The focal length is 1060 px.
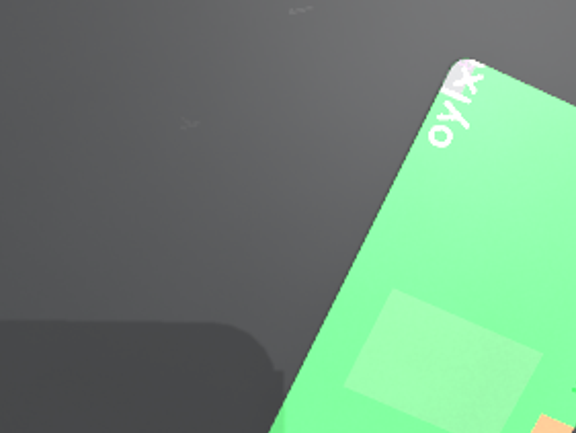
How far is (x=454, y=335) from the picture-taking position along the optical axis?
0.689 feet

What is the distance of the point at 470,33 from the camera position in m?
0.195

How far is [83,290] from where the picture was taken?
0.204 meters

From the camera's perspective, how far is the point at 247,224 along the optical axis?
20.2 cm

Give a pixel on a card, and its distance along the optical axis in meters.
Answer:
(486, 302), 0.209 meters
